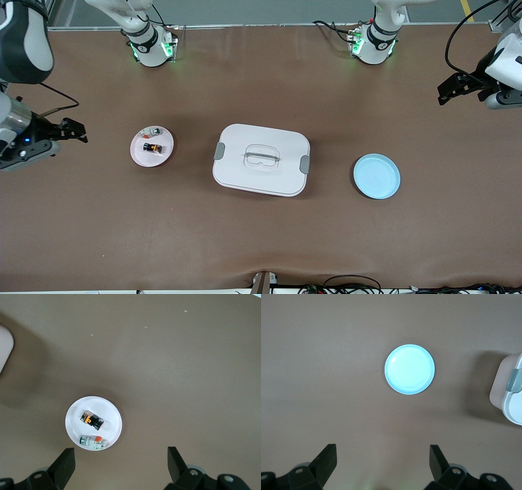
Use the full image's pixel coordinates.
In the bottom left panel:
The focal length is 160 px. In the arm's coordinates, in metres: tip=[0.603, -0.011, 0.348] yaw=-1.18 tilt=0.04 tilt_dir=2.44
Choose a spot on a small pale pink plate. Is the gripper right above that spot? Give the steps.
Small pale pink plate: pixel (111, 415)
Where the gripper would land: (130, 396)
Error right in the picture ~ -0.064 m
Error up in the picture ~ -0.062 m
Picture right, in the arm's axes = (cos(yaw), sin(yaw)) = (cos(-1.18), sin(-1.18)) = (0.381, -0.925)
Picture up, in the arm's axes = (-sin(yaw), cos(yaw)) = (0.925, 0.381)
Move = error right * picture right + error up * picture up = -0.064 * (0.381, -0.925) + (-0.062) * (0.925, 0.381) = (-0.082, 0.036) m
Goal = tip + move = (0.603, -0.011) + (-0.082, 0.036) = (0.521, 0.025) m
Length of the move = sqrt((-0.082)**2 + 0.036**2) = 0.090 m
Lined up (within 0.02 m)? 0.090 >= 0.02, so no
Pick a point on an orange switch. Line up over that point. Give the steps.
Orange switch: pixel (92, 420)
Where the gripper would land: (130, 396)
Error right in the picture ~ -0.117 m
Error up in the picture ~ -0.069 m
Picture right, in the arm's axes = (cos(yaw), sin(yaw)) = (cos(-1.18), sin(-1.18)) = (0.381, -0.925)
Picture up, in the arm's axes = (-sin(yaw), cos(yaw)) = (0.925, 0.381)
Move = error right * picture right + error up * picture up = -0.117 * (0.381, -0.925) + (-0.069) * (0.925, 0.381) = (-0.108, 0.082) m
Goal = tip + move = (0.603, -0.011) + (-0.108, 0.082) = (0.495, 0.071) m
Length of the move = sqrt((-0.108)**2 + 0.082**2) = 0.136 m
Already lined up (within 0.02 m)? 0.136 >= 0.02, so no
